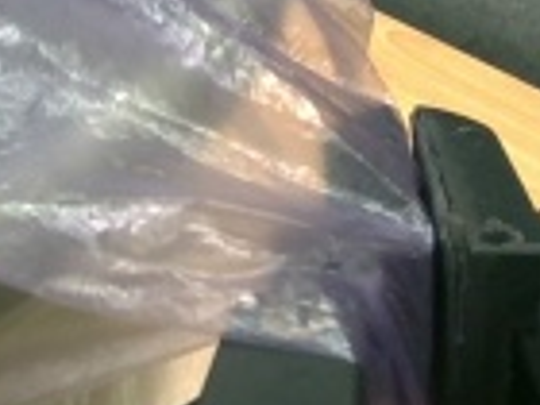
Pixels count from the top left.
The photo places the surface at (441, 102) at a depth of 402 millimeters.
The photo places the surface at (237, 75) at a depth of 98 millimeters.
The photo places the surface at (445, 225) at a depth of 85 millimeters.
The photo places the surface at (430, 221) at a depth of 88 millimeters.
